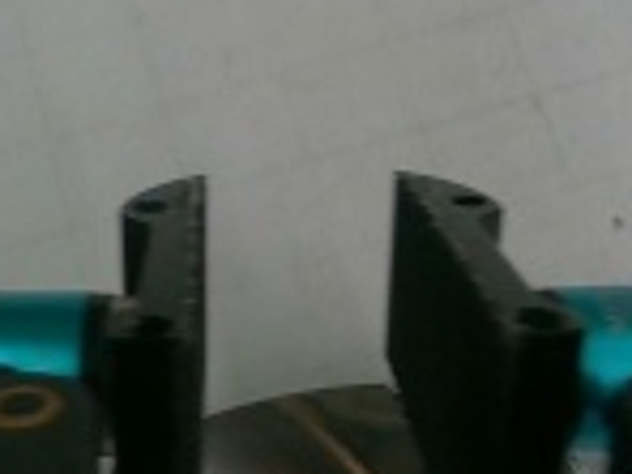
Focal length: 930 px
* **far object pixel <518, 177> vs pixel <61, 395>:** Pixel <518, 177>.
* **depth of pixel <296, 164>:** 7.0 inches.
* **pixel <262, 373> observed depth:** 6.6 inches.
* **pixel <232, 19> distance to camera:** 7.2 inches.
* **pixel <296, 164> to pixel <61, 395> straight line:** 4.4 inches.
